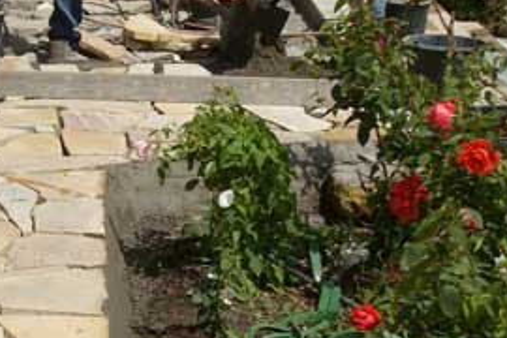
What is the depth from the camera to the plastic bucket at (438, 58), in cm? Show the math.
Edge pixels: (404, 42), (484, 45)
Real size parallel to the image plane ≈ 34.8 cm
Size in the image = √((484 − 404)² + (45 − 42)²) = 80 px
Focal length ≈ 1550 px
Distance = focal length × real size / size in the image = 1550 × 34.8 / 80 = 674.2 cm
